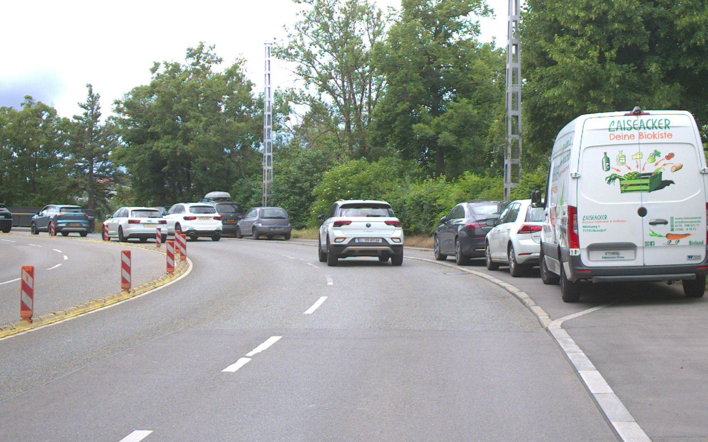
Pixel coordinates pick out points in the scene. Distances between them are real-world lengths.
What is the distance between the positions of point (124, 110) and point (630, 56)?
1748 inches

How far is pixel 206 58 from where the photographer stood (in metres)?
70.4

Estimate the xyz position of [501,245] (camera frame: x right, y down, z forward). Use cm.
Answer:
(303, 50, 2659)

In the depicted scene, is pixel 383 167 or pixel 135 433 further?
pixel 383 167

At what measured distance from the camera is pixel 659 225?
17.0 m

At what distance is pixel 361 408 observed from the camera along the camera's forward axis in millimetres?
9470

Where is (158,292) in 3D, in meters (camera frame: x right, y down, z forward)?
(-3.26, 1.19, 21.60)

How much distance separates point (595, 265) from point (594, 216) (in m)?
0.65

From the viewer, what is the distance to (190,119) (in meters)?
66.8

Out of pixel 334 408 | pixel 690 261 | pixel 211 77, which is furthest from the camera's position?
pixel 211 77

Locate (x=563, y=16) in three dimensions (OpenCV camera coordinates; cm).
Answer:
(552, -537, 3412)

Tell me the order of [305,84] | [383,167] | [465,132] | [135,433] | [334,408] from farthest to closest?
[305,84], [383,167], [465,132], [334,408], [135,433]

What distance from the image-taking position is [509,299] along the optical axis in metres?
19.8

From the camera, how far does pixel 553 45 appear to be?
3350 cm

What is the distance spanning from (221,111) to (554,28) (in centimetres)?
3212

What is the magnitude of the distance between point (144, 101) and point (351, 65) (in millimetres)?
11633

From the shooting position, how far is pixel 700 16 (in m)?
32.4

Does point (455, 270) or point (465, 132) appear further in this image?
point (465, 132)

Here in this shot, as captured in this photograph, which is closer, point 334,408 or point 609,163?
point 334,408

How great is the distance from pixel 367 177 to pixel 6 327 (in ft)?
137

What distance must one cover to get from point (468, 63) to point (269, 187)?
14.4 m

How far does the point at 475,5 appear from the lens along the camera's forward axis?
5150 centimetres

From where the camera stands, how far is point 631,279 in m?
17.1
